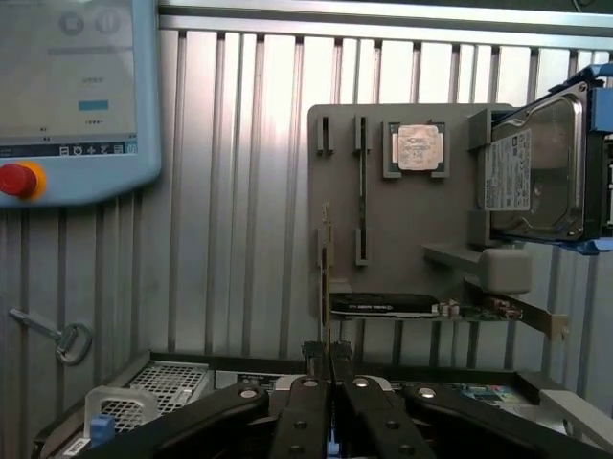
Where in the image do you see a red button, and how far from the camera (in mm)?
(18,180), 331 mm

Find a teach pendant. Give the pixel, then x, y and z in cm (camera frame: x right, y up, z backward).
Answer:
(66, 86), at (-22.7, 14.1, -35.4)

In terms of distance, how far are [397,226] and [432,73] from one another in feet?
0.524

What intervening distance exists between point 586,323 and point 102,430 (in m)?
0.453

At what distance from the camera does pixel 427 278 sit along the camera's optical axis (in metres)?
0.382

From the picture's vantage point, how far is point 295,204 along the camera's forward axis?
387 mm

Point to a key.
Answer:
(60, 337)

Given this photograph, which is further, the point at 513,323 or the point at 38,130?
the point at 513,323

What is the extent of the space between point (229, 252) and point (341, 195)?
0.423 feet

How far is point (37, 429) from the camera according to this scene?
1.306 ft

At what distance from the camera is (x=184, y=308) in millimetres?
393

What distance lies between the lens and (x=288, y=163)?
0.385 metres

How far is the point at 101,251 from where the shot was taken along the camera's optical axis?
15.37 inches

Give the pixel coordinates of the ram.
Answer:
(327,287)

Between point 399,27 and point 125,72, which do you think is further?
point 399,27

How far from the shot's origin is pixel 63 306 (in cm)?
39.3

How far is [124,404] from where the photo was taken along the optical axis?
307 mm

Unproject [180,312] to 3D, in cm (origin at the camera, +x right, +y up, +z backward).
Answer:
(-13.0, -8.1, -39.3)

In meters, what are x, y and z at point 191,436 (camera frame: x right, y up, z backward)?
(-0.025, -0.043, -0.080)

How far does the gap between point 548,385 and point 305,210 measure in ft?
0.935
